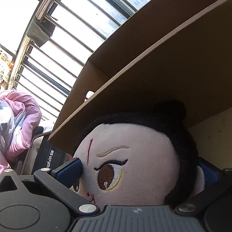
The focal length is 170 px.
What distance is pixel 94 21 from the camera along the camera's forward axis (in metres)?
0.814

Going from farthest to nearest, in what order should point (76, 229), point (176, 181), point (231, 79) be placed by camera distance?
1. point (231, 79)
2. point (176, 181)
3. point (76, 229)

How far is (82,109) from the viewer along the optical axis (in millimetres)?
189

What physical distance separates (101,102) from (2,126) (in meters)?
0.467

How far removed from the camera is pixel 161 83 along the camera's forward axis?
0.148m

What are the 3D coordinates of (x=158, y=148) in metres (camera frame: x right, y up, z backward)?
(0.026, -0.020, -0.103)

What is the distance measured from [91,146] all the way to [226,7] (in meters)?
0.145

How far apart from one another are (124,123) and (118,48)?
34.2 centimetres

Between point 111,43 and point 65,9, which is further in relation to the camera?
point 65,9

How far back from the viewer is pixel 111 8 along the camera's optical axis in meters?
0.754

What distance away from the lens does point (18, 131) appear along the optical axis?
0.540 m

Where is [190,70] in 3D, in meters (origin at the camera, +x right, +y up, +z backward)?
(0.063, 0.040, -0.132)

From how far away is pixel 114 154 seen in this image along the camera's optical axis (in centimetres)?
11.4

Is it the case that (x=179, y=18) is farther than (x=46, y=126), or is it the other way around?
(x=46, y=126)

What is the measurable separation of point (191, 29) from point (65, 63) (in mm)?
1055

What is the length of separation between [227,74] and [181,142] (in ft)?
0.283

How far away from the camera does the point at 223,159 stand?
0.142 meters

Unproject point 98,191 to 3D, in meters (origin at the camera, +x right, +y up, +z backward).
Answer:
(-0.013, -0.052, -0.110)

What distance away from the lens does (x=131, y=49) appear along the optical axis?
40.7 centimetres

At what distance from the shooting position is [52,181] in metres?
0.079

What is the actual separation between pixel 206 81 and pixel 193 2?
27.2cm

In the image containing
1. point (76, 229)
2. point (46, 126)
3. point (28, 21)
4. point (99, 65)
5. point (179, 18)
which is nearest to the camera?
point (76, 229)

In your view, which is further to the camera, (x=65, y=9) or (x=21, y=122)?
(x=65, y=9)
